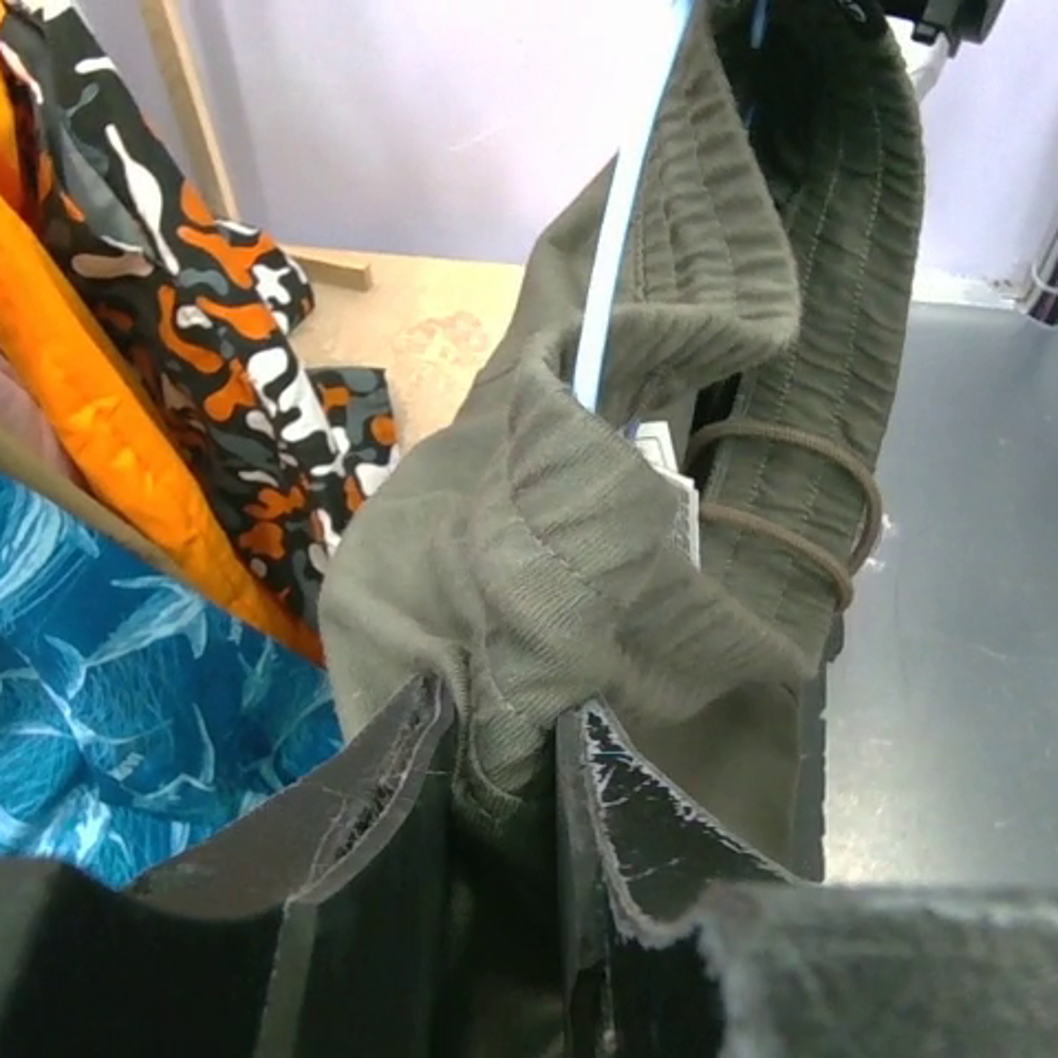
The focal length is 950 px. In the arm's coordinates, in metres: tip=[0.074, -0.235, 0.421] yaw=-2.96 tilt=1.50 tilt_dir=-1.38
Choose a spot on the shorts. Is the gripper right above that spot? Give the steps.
Shorts: at (598, 530)
Where the gripper would land: (504, 697)
Gap right in the picture ~ 0.015 m
Gap up in the picture ~ 0.013 m
Picture right, in the arm's axes = (cos(yaw), sin(yaw)) = (cos(-2.96), sin(-2.96)) = (-0.984, -0.181)
Picture up, in the arm's axes = (-sin(yaw), cos(yaw)) = (0.181, -0.984)
Move = gap right * picture right + gap up * picture up = 0.015 * (-0.984, -0.181) + 0.013 * (0.181, -0.984) = (-0.012, -0.016) m
Target = tip + move = (0.074, -0.235) + (-0.012, -0.016) = (0.062, -0.251) m
Length of the move = sqrt((-0.012)**2 + (-0.016)**2) = 0.02000 m
Lined up (within 0.02 m)? 0.02000 >= 0.02, so no
